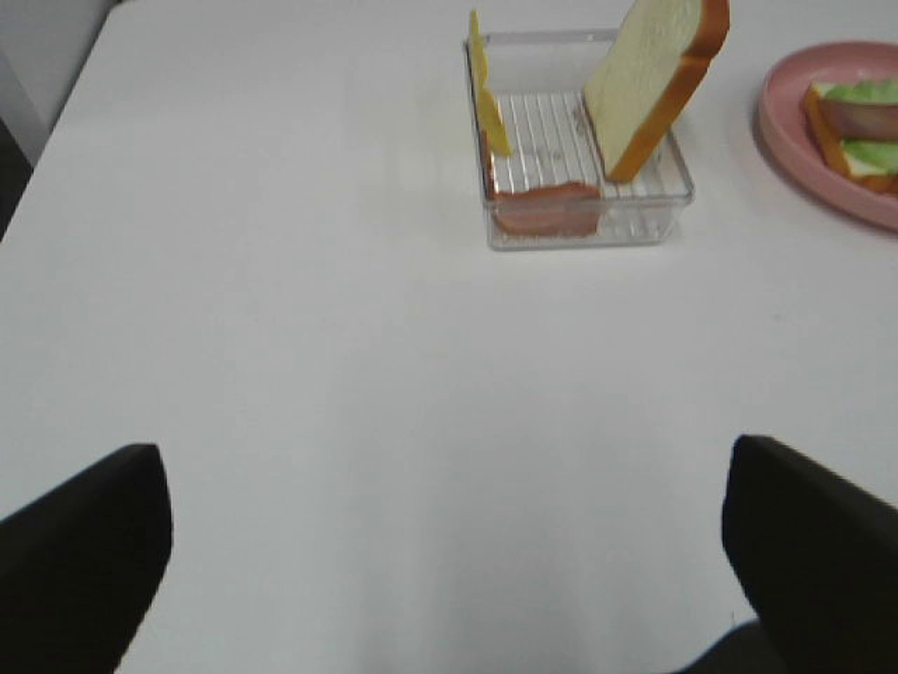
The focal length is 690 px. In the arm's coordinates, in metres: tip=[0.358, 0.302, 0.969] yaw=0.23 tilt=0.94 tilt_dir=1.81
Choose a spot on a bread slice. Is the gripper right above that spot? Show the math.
Bread slice: at (668, 41)
Spot straight below the gripper: (442, 658)
Gap right in the image ≈ 0.142 m
Gap up in the image ≈ 0.345 m
Image right, in the arm's axes = (cos(yaw), sin(yaw)) = (cos(0.23), sin(0.23)) = (0.974, 0.228)
Image up, in the arm's axes = (-sin(yaw), cos(yaw)) = (-0.228, 0.974)
Move = gap right × image right + gap up × image up = 0.142 × (0.974, 0.228) + 0.345 × (-0.228, 0.974) = (0.060, 0.368) m
Target = tip + move = (0.358, 0.302) + (0.060, 0.368) = (0.418, 0.670) m
Length of the move = √(0.060² + 0.368²) = 0.373 m
Lined up (within 0.02 m)? 0.373 ≥ 0.02, so no
